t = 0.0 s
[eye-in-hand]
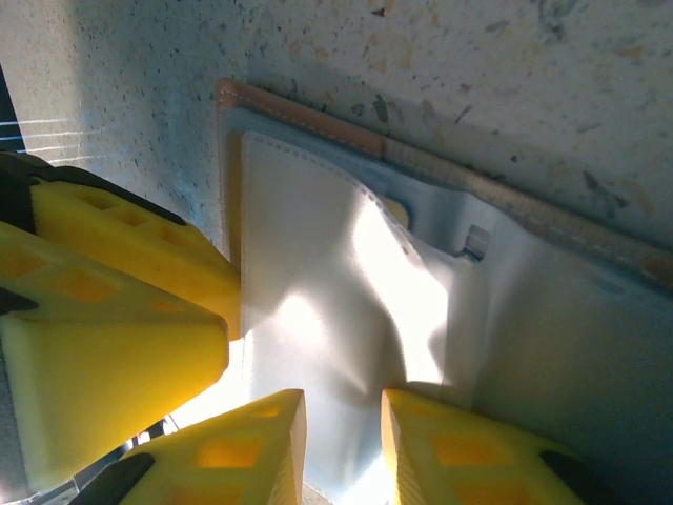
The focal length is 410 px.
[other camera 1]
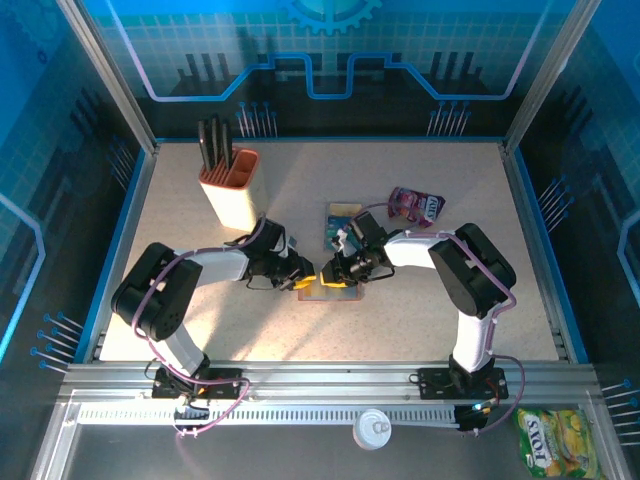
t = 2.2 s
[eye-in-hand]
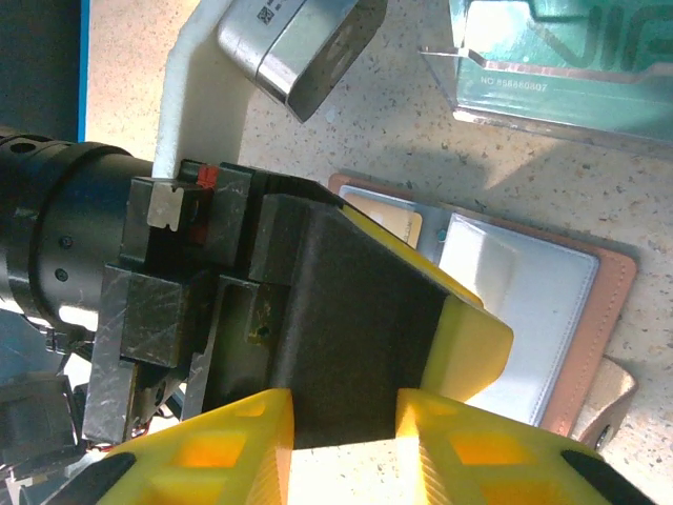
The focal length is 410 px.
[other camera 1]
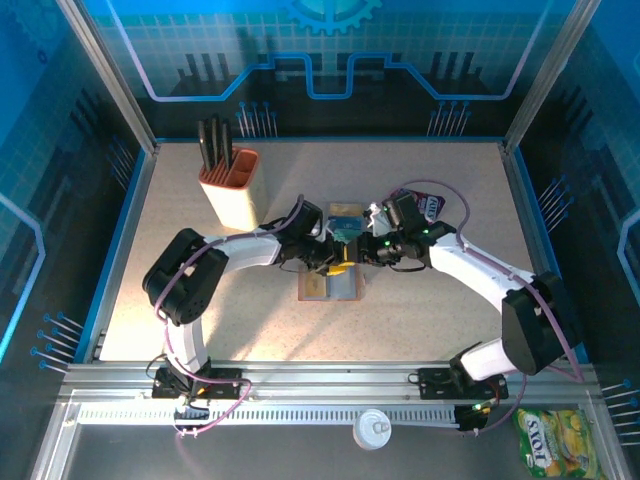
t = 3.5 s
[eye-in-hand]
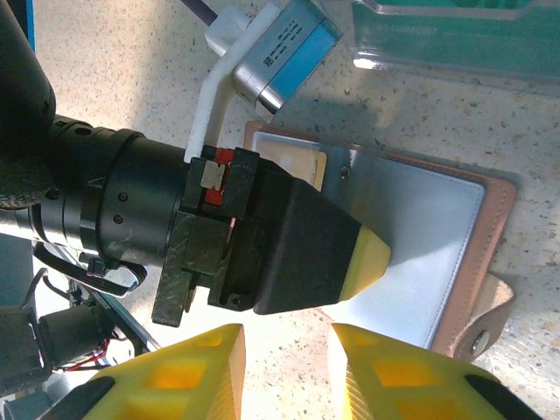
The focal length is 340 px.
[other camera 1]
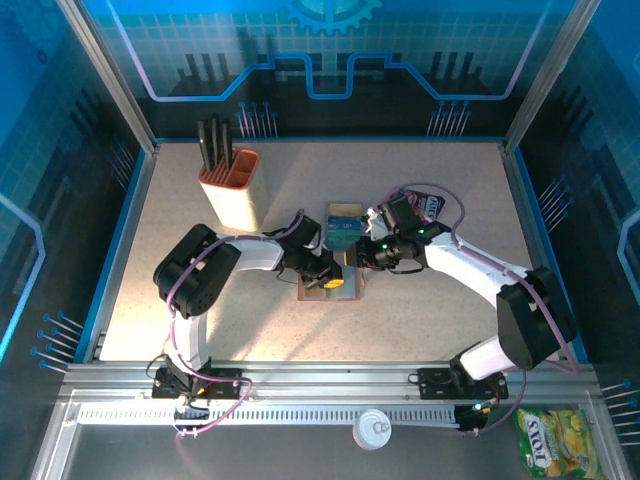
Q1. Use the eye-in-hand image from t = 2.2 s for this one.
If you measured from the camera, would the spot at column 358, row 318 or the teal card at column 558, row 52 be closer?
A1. the spot at column 358, row 318

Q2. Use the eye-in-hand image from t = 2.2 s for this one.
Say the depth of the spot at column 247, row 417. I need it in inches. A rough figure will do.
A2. ~3 inches

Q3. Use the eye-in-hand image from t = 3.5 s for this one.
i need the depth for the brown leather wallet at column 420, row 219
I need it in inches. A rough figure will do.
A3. ~6 inches

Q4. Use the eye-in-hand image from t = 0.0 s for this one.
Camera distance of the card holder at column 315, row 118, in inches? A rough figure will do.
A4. ~4 inches

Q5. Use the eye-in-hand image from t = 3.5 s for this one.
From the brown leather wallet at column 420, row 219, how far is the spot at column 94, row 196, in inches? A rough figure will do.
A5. ~6 inches

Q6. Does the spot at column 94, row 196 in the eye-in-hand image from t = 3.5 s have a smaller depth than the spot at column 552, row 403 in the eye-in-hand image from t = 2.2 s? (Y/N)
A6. Y

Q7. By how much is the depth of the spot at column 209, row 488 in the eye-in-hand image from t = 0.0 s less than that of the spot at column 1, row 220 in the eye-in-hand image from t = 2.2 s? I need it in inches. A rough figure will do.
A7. 2 inches

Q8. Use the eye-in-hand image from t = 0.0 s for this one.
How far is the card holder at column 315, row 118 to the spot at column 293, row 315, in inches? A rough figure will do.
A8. ~2 inches

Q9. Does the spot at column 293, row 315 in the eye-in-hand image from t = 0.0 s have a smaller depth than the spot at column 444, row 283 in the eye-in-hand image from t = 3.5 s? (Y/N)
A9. Y

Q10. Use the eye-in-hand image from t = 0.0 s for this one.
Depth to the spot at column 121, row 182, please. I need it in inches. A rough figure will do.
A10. ~9 inches

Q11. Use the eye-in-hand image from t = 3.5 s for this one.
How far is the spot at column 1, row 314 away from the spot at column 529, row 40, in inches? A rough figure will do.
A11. ~19 inches

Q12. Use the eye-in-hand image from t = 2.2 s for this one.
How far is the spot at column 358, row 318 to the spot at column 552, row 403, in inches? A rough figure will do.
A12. ~5 inches

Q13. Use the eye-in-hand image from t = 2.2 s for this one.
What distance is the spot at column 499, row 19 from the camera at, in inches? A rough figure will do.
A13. ~6 inches

